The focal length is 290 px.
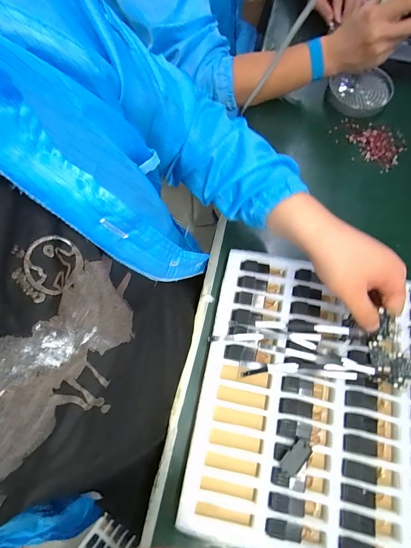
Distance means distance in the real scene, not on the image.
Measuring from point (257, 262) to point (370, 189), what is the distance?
0.277 meters

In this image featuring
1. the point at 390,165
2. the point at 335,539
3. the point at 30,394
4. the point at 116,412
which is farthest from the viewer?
the point at 390,165

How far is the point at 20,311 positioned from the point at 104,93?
150mm

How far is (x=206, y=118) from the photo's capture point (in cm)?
35.5

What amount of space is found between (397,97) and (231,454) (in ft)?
2.242

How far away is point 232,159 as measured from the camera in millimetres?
336

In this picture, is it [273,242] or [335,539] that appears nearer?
[335,539]

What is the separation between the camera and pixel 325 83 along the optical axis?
57.5cm

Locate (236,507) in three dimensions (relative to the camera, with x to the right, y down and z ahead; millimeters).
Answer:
(35, 263, 329)

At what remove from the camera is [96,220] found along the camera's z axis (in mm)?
184

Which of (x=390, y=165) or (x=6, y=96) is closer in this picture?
(x=6, y=96)

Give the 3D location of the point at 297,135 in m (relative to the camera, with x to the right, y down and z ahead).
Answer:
(0.177, -0.268, 0.565)

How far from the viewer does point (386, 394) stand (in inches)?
14.34

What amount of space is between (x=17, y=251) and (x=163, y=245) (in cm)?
11.1

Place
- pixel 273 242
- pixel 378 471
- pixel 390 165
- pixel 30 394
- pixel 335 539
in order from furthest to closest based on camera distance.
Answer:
pixel 390 165
pixel 273 242
pixel 378 471
pixel 335 539
pixel 30 394

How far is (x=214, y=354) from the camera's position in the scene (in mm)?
383

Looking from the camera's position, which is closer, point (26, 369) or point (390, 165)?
point (26, 369)

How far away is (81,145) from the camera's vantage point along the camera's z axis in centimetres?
18.7

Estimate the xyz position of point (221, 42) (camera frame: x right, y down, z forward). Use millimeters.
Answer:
(29, -411, 519)

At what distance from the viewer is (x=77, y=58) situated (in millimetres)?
170

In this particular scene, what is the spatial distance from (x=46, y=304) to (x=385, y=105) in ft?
2.191

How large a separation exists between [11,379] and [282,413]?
0.976 feet

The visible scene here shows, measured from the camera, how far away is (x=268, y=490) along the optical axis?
1.092 ft
